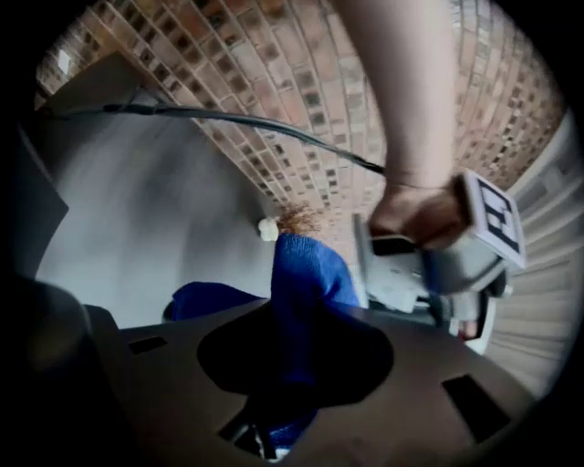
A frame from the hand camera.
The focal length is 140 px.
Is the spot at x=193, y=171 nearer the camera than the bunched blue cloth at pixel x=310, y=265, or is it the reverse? the bunched blue cloth at pixel x=310, y=265
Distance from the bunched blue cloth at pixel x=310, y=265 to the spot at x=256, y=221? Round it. 47 cm
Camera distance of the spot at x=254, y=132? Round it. 42 cm
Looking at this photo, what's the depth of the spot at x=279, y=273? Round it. 9 cm
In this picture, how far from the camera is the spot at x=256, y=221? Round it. 54 cm
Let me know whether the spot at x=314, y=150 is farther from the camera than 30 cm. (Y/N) Y
